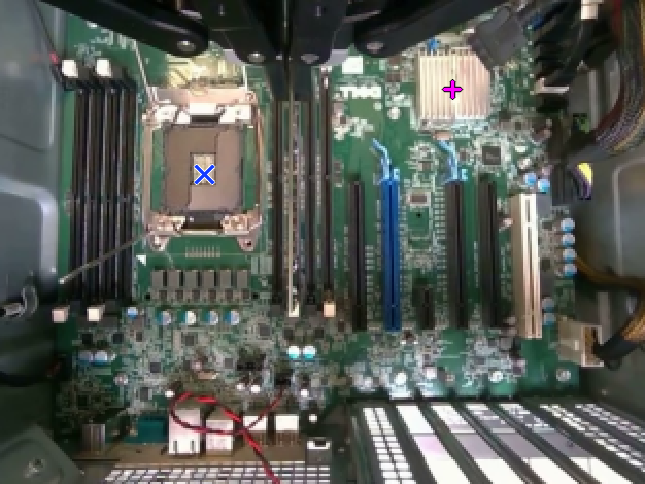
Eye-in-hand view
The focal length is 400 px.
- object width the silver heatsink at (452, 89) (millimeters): 46
